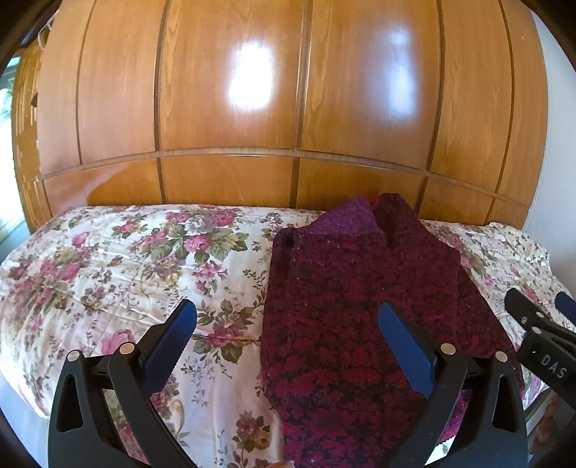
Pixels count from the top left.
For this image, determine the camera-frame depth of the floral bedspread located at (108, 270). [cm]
31.1
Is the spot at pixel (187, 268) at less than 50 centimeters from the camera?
Yes
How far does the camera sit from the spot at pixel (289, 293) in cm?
27.8
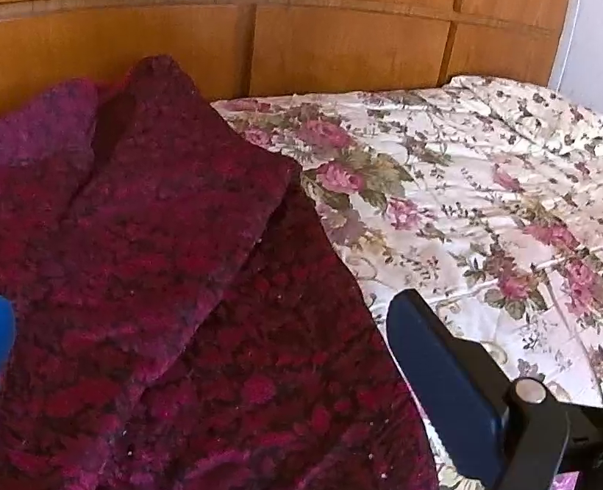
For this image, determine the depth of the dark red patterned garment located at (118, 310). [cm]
25.7
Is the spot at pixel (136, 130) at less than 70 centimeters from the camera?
Yes
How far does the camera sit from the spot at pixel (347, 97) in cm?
67.6
